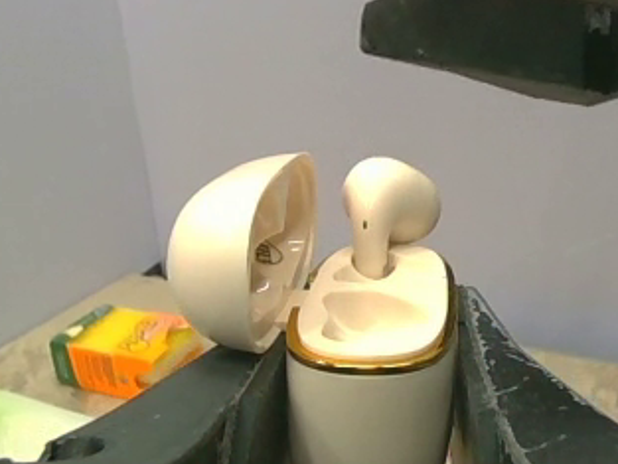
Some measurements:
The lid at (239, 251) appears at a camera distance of 109 millimetres.
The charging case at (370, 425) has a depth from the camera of 112 millimetres.
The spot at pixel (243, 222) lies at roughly 110 millimetres from the camera.
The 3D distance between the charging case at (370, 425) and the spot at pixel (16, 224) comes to 776 millimetres.
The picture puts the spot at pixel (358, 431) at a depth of 113 millimetres.
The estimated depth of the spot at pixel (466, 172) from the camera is 737 millimetres.
